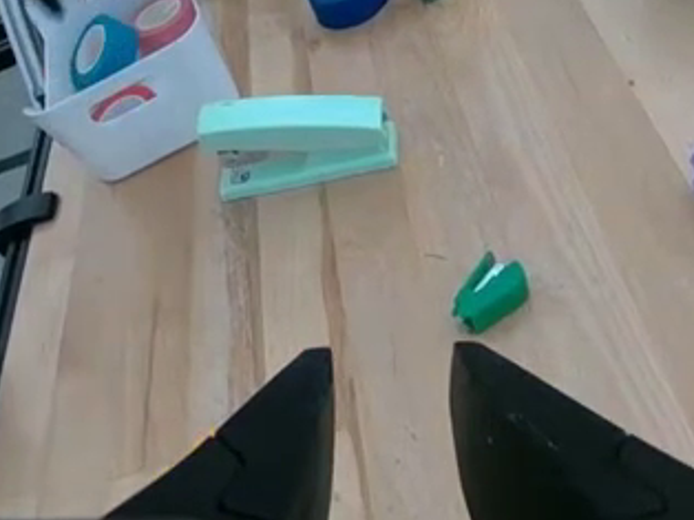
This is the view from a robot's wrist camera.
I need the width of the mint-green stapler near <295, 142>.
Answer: 5.7 centimeters
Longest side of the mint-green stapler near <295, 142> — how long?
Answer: About 10.6 centimeters.
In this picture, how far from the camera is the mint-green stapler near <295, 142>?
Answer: Close to 42.6 centimeters.
